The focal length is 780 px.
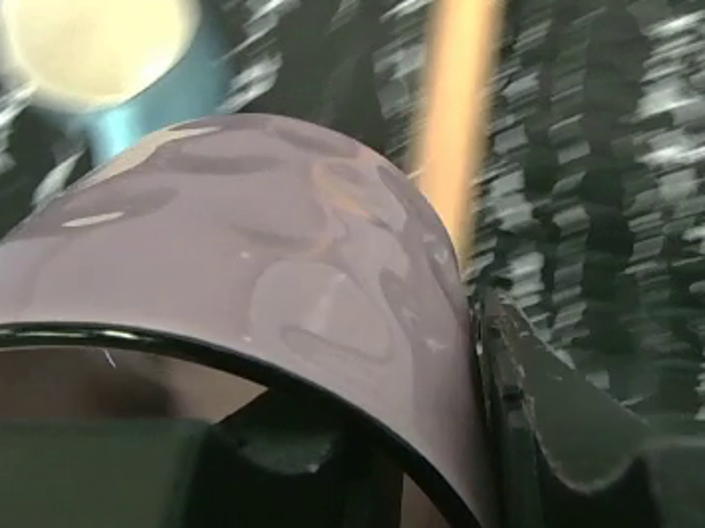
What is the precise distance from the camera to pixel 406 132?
17.40 inches

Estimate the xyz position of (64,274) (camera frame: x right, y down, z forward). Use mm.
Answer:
(-31, 1, 89)

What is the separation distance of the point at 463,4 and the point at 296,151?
13.6 cm

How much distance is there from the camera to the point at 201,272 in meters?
0.089

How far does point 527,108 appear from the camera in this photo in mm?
438

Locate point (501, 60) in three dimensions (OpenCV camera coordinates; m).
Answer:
(0.088, -0.120, 0.445)

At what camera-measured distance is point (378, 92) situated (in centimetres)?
44.7

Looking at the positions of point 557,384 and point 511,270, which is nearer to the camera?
point 557,384

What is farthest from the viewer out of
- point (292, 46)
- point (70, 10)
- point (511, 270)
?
point (292, 46)

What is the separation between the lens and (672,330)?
1.354 ft

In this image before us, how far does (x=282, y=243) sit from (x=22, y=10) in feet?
0.985

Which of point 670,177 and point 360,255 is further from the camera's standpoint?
point 670,177

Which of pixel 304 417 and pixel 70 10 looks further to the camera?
pixel 70 10

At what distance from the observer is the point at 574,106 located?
0.437 metres

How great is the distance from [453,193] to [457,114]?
2.5cm

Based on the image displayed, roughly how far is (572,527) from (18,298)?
6.2cm

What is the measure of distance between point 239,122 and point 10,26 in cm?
25.3

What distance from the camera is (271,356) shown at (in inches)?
3.14

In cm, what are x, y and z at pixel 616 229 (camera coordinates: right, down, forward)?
(14.9, -1.9, 42.4)

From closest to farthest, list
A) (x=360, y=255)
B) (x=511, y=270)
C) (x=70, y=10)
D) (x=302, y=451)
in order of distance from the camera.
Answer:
(x=302, y=451) → (x=360, y=255) → (x=70, y=10) → (x=511, y=270)

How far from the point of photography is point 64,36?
13.52 inches

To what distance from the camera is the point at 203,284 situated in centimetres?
8.7

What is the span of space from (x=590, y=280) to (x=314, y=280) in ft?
1.161
